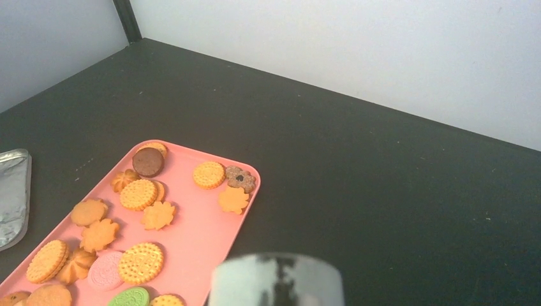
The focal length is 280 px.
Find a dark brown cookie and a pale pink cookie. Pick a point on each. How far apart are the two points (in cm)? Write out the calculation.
Dark brown cookie: pixel (147, 160), depth ≈ 40.5 cm
Pale pink cookie: pixel (104, 278), depth ≈ 30.6 cm
Difference in the image plane ≈ 13.0 cm
Depth difference = 40.5 − 30.6 = 9.9 cm
Distance = √(difference in the image plane² + depth difference²) = √(13.0² + 9.9²) = 16.3 cm
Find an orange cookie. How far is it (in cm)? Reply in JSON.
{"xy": [98, 234], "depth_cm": 33.6}
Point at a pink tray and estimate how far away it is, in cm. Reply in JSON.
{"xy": [196, 240], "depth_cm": 34.4}
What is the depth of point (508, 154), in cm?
44.4
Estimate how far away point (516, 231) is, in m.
0.35
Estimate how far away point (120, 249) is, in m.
0.34
